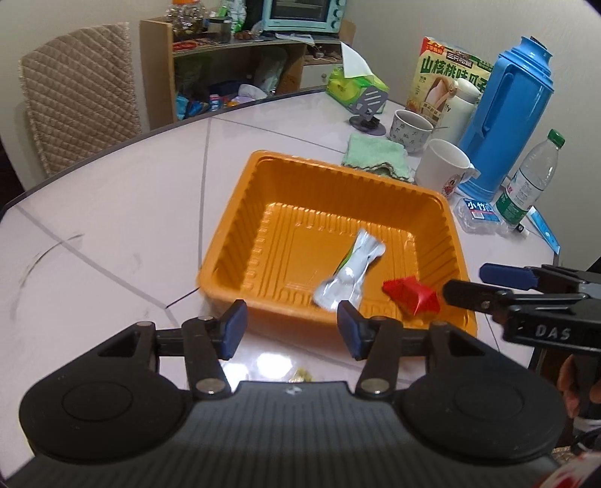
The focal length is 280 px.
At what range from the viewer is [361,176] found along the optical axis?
347 millimetres

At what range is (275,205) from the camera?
382mm

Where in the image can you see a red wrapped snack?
(411,295)

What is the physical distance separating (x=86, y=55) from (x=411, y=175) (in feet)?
3.437

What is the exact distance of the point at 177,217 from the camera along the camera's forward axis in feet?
1.142

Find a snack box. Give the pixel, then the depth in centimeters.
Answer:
(447, 79), 50.7 centimeters

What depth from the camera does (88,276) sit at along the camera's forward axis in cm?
27.2

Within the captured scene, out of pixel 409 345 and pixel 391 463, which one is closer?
pixel 391 463

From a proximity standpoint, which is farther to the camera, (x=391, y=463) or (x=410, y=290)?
(x=410, y=290)

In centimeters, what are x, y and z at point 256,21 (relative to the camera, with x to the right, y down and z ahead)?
(-15.1, -88.9, 89.6)

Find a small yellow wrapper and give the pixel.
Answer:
[301,375]

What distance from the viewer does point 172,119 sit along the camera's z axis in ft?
2.866

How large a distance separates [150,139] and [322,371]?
1.558 feet

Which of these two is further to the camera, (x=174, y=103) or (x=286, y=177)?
(x=174, y=103)

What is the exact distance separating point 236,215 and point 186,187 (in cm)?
15.4

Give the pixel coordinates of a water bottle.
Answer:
[530,180]

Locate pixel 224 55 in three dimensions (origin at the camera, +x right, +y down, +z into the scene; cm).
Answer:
(-34.0, -89.9, 114.8)

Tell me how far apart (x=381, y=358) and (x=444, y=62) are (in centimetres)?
67.9

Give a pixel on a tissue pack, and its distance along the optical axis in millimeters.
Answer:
(353, 86), 583 millimeters

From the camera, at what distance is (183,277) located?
29.6 cm

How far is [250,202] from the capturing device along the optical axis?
12.58 inches

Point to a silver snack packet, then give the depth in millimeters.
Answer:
(349, 276), 298 millimeters

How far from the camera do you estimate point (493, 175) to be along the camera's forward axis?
1.426 feet
